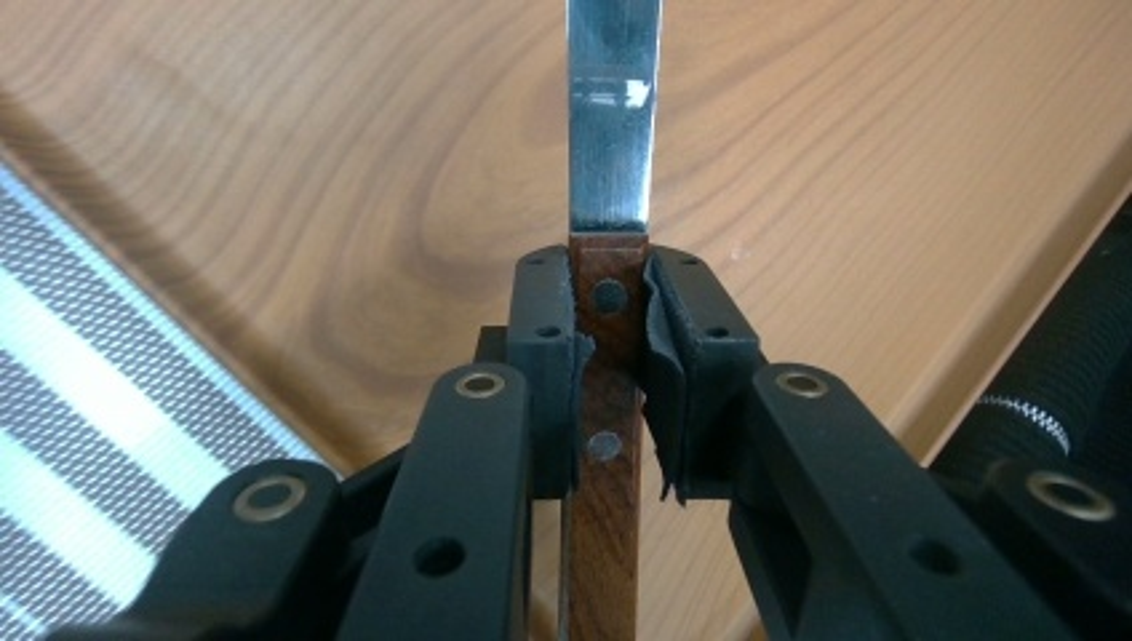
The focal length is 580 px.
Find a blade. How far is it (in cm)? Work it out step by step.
Pixel: (610, 28)
Edges: (570, 116), (652, 116)
Size in pixels = 652 - 570 = 82 px
True size ≈ 1.3 cm
Depth = focal length * true size / size in pixels = 580 * 1.3 / 82 = 9.2 cm
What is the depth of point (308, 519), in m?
0.057
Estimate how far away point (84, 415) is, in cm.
12.2
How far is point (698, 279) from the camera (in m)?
0.095
